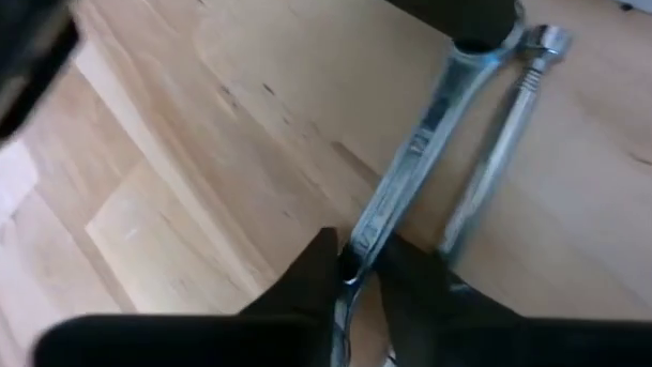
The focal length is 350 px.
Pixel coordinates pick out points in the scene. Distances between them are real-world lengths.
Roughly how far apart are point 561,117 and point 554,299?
4.0 centimetres

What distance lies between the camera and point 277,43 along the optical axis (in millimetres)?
93

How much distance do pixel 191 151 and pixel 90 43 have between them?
0.048 m

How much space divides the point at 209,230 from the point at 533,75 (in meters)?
0.088

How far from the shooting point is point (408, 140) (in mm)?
83

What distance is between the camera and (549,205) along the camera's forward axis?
0.077 meters

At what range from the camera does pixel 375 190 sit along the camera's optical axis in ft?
0.275

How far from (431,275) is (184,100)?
0.079 meters

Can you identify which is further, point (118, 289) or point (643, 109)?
point (118, 289)

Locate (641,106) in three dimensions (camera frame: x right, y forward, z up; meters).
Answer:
(0.068, 0.074, 0.017)

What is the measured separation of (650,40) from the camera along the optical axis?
7.3 centimetres

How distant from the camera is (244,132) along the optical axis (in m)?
0.094

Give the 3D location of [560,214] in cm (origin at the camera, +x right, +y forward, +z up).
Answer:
(5.2, 7.7, -0.7)

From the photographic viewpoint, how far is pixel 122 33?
10.2 centimetres

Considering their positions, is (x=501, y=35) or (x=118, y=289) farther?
(x=118, y=289)

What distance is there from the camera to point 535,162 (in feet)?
0.249

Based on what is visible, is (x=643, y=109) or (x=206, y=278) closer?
(x=643, y=109)

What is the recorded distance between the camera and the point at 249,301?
93mm

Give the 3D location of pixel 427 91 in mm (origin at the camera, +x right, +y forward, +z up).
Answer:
(25, 85, 23)

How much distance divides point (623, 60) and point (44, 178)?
15.8 cm
